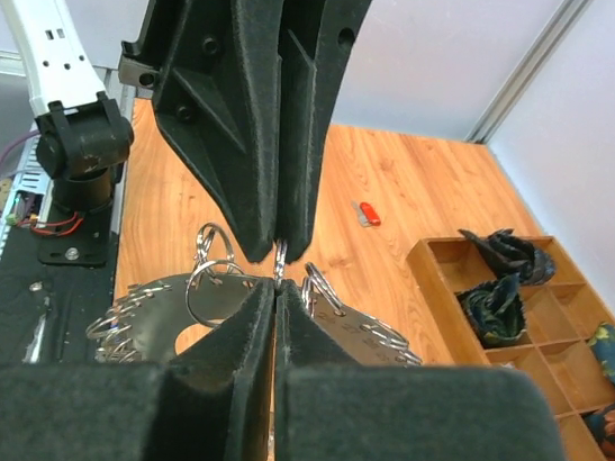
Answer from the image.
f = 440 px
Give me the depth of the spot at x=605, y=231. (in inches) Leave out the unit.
28.3
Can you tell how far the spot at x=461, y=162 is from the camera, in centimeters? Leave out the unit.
87.6
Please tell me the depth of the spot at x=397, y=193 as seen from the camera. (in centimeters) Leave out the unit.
74.6
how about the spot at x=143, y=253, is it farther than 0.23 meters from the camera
yes
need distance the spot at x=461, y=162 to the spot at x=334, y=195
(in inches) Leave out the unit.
13.0
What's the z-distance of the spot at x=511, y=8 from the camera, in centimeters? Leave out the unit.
77.9
